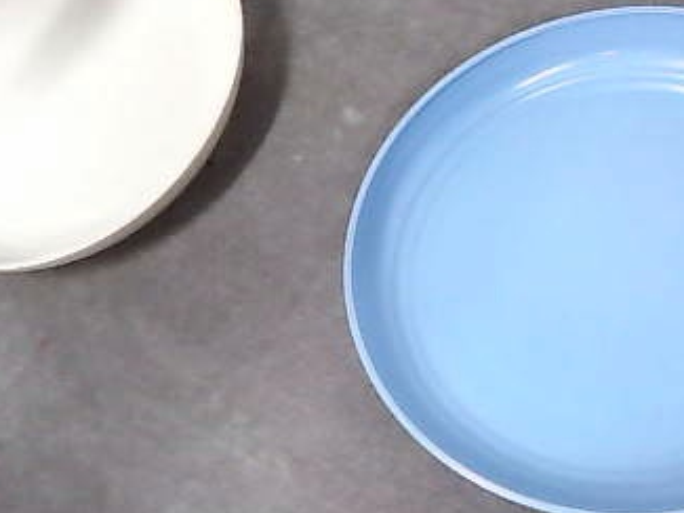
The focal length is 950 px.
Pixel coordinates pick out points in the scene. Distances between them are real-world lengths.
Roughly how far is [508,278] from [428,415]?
6.4 centimetres

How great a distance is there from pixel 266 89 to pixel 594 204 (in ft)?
0.537

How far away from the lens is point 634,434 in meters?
0.328

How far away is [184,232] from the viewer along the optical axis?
425 millimetres

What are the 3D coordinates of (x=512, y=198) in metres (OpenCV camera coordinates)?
(0.068, -0.023, 0.380)

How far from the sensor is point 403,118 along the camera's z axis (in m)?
0.384

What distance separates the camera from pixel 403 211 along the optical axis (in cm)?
38.4

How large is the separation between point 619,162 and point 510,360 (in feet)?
0.297

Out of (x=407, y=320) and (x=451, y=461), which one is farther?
(x=407, y=320)

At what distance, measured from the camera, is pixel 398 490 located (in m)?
0.348

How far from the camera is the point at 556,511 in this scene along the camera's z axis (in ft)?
1.009

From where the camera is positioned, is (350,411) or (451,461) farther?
(350,411)

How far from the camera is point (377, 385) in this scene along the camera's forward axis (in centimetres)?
34.4

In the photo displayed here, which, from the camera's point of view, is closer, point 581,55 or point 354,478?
point 354,478

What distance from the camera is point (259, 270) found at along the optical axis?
0.404 meters

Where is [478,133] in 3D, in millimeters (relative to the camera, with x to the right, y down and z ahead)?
(56, -50, 393)

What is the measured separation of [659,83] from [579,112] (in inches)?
1.26

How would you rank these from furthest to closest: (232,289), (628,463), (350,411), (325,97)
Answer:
1. (325,97)
2. (232,289)
3. (350,411)
4. (628,463)

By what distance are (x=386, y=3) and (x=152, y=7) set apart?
0.388ft

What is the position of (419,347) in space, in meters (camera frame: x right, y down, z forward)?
(0.030, 0.035, 0.362)

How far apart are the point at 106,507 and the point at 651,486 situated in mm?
210

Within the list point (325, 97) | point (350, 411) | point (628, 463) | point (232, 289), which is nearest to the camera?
point (628, 463)

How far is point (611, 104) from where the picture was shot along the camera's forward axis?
0.385m
